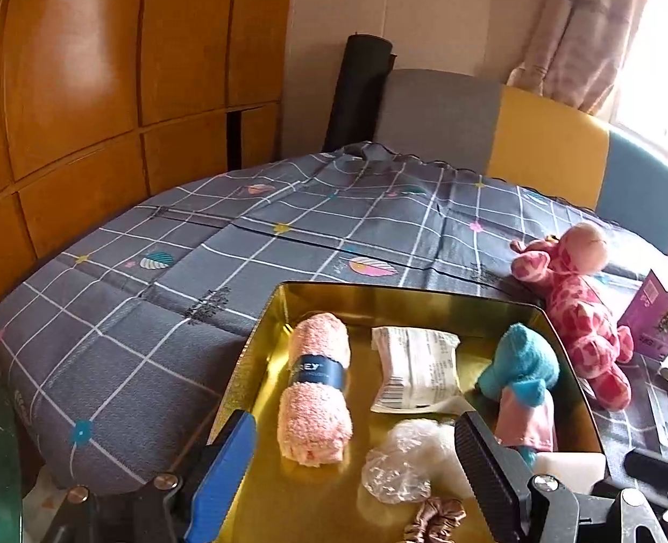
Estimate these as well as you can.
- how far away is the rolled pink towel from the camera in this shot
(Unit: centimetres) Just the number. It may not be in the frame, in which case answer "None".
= 22.7
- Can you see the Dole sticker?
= no
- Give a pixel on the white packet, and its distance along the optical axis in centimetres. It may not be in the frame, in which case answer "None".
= column 413, row 367, 25.1 centimeters
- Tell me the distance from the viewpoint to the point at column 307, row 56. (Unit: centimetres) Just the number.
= 118.9
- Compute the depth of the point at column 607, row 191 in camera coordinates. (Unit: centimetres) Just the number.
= 75.0
